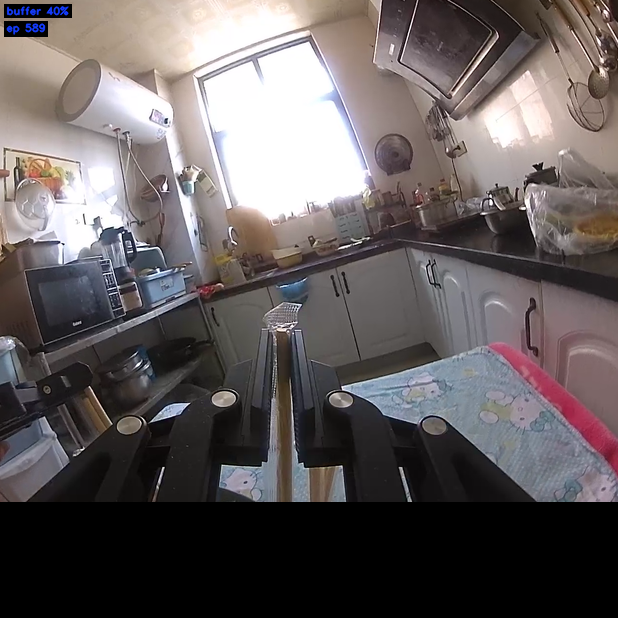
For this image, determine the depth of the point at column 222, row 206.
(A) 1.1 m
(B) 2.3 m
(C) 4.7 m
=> (B)
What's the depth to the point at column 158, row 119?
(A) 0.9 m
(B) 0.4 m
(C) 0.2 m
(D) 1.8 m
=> (D)
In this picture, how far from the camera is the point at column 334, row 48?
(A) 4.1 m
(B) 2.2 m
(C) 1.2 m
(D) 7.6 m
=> (B)
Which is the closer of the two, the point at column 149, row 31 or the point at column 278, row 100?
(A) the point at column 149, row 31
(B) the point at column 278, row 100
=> (A)
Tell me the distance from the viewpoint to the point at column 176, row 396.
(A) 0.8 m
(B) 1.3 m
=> (B)
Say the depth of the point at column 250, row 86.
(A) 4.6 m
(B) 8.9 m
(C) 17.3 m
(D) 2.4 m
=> (D)
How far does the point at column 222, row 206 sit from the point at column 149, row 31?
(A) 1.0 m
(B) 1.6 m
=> (B)
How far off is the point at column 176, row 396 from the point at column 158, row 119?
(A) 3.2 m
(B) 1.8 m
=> (B)
